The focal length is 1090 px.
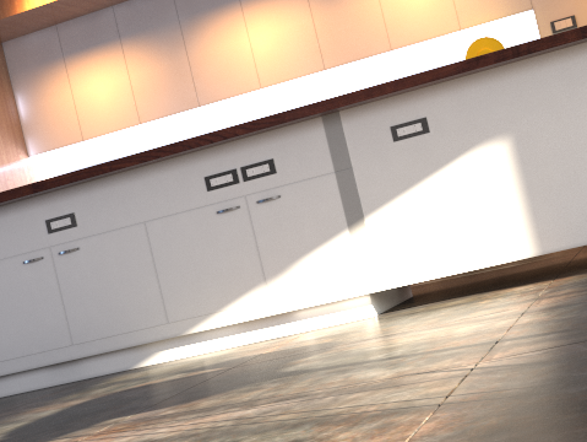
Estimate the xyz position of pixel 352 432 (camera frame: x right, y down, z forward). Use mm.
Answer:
(111, 396, 2029)

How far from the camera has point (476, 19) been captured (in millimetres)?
7165

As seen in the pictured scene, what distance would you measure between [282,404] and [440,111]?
225 cm

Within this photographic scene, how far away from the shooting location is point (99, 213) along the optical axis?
5131 millimetres

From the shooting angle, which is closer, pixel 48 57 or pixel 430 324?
pixel 430 324

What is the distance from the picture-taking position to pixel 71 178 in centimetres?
504

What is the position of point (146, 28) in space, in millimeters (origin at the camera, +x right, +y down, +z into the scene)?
(-1070, -1395, 7924)

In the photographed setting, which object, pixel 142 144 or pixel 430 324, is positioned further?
pixel 142 144

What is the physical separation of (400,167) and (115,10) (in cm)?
400

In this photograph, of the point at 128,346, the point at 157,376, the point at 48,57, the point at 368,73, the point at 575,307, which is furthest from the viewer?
the point at 48,57

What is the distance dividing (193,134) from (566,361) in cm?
607

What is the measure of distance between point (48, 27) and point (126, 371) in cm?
389

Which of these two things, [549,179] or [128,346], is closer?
[549,179]

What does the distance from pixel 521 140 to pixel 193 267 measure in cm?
159

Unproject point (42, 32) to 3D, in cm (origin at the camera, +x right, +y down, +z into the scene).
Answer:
(-189, -141, 820)

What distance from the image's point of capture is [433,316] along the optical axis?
4.10 metres

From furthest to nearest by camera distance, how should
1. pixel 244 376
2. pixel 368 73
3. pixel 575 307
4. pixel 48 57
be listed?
pixel 48 57 > pixel 368 73 > pixel 244 376 > pixel 575 307

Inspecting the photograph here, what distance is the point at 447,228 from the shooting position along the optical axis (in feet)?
15.1

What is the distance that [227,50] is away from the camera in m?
7.74

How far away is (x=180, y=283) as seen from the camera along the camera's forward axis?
5.02 metres

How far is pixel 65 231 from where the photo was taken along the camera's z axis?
5.20 metres

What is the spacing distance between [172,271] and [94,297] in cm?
42

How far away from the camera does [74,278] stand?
17.0 feet
